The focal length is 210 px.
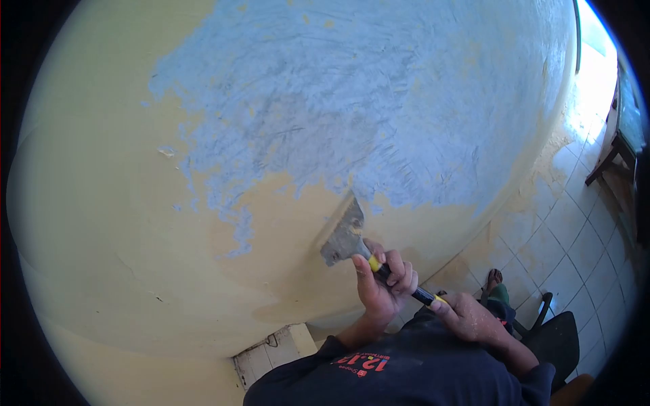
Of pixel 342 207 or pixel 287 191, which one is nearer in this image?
pixel 287 191

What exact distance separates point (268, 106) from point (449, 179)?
343mm

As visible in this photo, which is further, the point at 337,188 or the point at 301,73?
the point at 337,188

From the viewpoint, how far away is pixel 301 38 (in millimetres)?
114

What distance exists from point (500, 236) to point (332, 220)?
1.39 metres

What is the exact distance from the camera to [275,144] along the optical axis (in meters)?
0.17

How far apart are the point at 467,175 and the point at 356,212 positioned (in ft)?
0.99

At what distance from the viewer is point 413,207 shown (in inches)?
13.94

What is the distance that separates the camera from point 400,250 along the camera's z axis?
48.2cm

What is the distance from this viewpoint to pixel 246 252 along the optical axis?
245mm

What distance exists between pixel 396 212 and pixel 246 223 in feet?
0.78

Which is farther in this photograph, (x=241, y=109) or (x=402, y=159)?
(x=402, y=159)

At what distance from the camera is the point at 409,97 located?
18.8 cm

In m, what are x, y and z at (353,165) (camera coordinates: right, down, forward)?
(0.022, -0.035, 0.222)

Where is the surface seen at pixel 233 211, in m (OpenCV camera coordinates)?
(-0.100, 0.014, 0.194)

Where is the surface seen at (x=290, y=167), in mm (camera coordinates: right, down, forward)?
(-39, -28, 190)

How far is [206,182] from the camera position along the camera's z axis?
159mm

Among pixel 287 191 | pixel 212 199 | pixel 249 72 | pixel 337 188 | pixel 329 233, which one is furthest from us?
pixel 329 233

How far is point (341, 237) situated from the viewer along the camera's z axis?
10.45 inches

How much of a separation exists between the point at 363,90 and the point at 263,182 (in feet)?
0.41

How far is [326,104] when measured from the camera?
0.16m

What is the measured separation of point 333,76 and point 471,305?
1.148ft

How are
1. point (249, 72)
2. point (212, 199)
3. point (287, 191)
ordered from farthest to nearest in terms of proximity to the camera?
point (287, 191)
point (212, 199)
point (249, 72)
